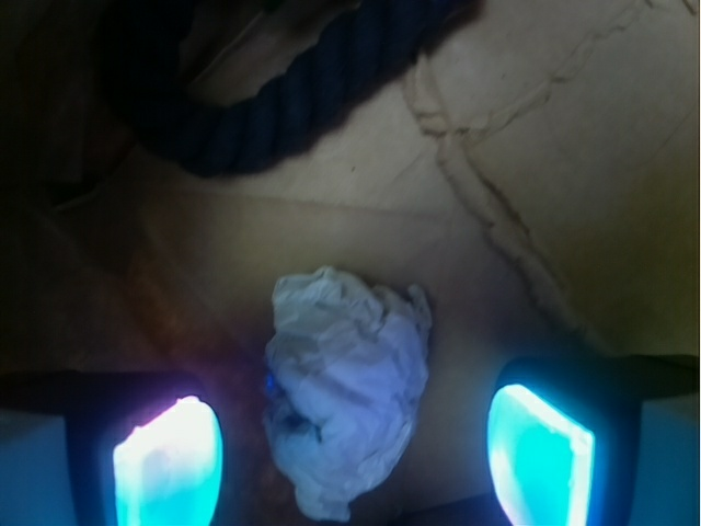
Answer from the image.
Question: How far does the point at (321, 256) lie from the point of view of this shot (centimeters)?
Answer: 10.0 centimeters

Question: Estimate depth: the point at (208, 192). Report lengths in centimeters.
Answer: 10.1 centimeters

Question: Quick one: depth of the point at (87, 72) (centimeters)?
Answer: 9.0 centimeters

